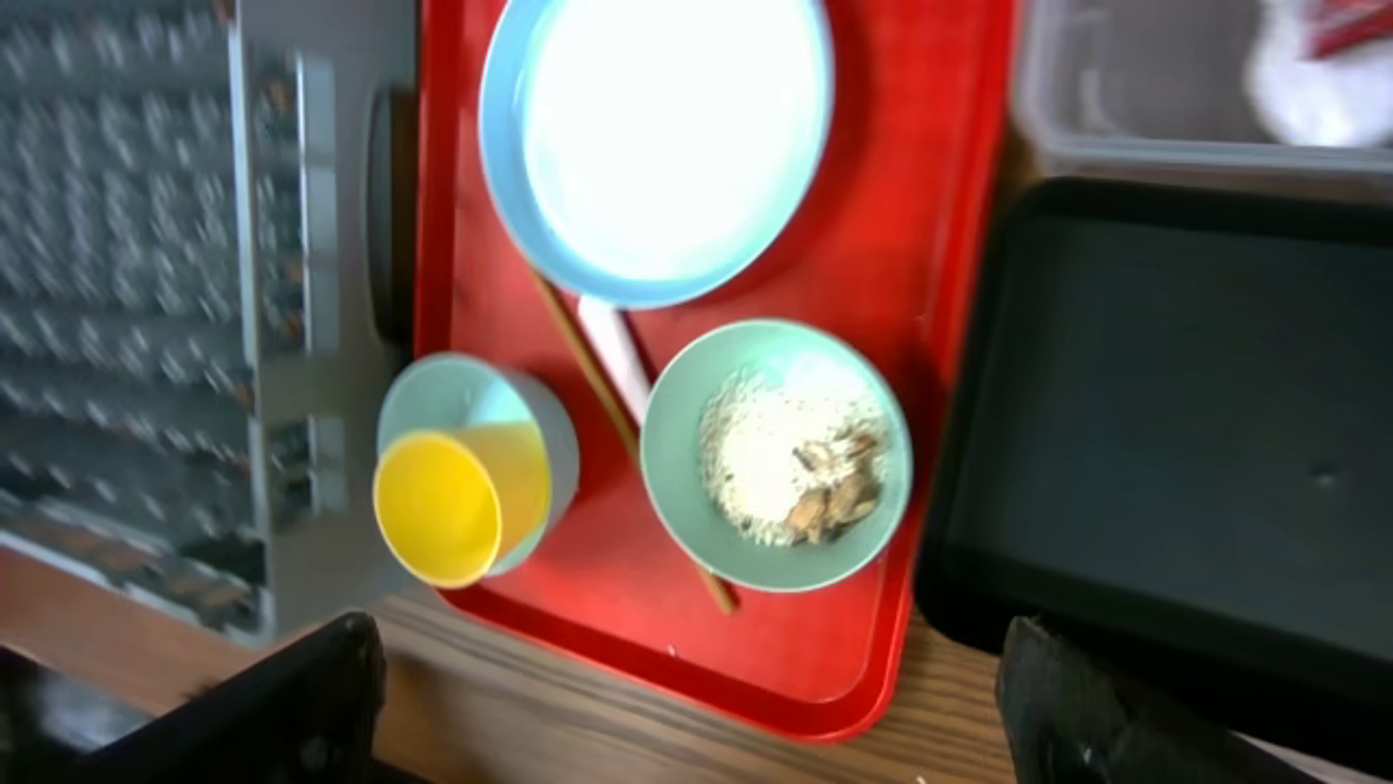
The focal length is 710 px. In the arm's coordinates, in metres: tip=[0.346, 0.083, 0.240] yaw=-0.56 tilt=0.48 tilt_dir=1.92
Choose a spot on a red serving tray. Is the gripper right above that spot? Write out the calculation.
Red serving tray: at (863, 273)
Spot straight below the gripper: (886, 412)
Error right in the picture: about -0.019 m
Error up in the picture: about 0.055 m
Picture right, in the arm's axes = (cos(yaw), sin(yaw)) = (cos(-0.56), sin(-0.56)) = (0.847, -0.531)
Picture up, in the arm's axes = (-sin(yaw), cos(yaw)) = (0.531, 0.847)
Move = error right * picture right + error up * picture up = -0.019 * (0.847, -0.531) + 0.055 * (0.531, 0.847) = (0.013, 0.057) m
Target = tip + move = (0.346, 0.083) + (0.013, 0.057) = (0.359, 0.140) m
Distance to move = sqrt(0.013^2 + 0.057^2) = 0.058 m
Lined up (within 0.02 m)? 0.058 >= 0.02, so no
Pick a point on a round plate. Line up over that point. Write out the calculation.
Round plate: at (656, 101)
Spot straight below the gripper: (886, 412)
Error right in the picture: about -0.121 m
Error up in the picture: about 0.139 m
Picture right, in the arm's axes = (cos(yaw), sin(yaw)) = (cos(-0.56), sin(-0.56)) = (0.847, -0.531)
Picture up, in the arm's axes = (-sin(yaw), cos(yaw)) = (0.531, 0.847)
Move = error right * picture right + error up * picture up = -0.121 * (0.847, -0.531) + 0.139 * (0.531, 0.847) = (-0.029, 0.182) m
Target = tip + move = (0.346, 0.083) + (-0.029, 0.182) = (0.317, 0.265) m
Distance to move = sqrt((-0.029)^2 + 0.182^2) = 0.184 m
Lined up before moving (within 0.02 m)? 0.184 >= 0.02, so no
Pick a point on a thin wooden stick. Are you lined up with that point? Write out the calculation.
Thin wooden stick: at (577, 345)
Spot straight below the gripper: (886, 412)
Error right in the picture: about -0.169 m
Error up in the picture: about 0.018 m
Picture right, in the arm's axes = (cos(yaw), sin(yaw)) = (cos(-0.56), sin(-0.56)) = (0.847, -0.531)
Picture up, in the arm's axes = (-sin(yaw), cos(yaw)) = (0.531, 0.847)
Move = error right * picture right + error up * picture up = -0.169 * (0.847, -0.531) + 0.018 * (0.531, 0.847) = (-0.134, 0.105) m
Target = tip + move = (0.346, 0.083) + (-0.134, 0.105) = (0.212, 0.188) m
Distance to move = sqrt((-0.134)^2 + 0.105^2) = 0.170 m
Lined up (within 0.02 m)? 0.170 >= 0.02, so no
